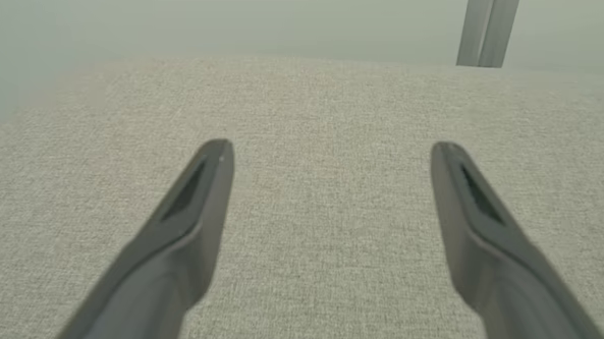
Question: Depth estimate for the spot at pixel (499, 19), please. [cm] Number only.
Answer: 74.2

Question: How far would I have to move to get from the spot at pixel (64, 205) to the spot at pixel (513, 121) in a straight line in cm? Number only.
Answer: 32.1

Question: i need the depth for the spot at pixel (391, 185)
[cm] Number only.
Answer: 30.8

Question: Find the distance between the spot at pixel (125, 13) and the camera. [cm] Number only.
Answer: 77.7

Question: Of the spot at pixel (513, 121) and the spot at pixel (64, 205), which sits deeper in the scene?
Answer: spot at pixel (513, 121)

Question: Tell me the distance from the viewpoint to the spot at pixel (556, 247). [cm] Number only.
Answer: 26.8

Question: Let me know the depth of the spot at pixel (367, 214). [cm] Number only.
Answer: 28.9

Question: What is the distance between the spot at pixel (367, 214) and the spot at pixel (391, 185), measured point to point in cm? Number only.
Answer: 3.1

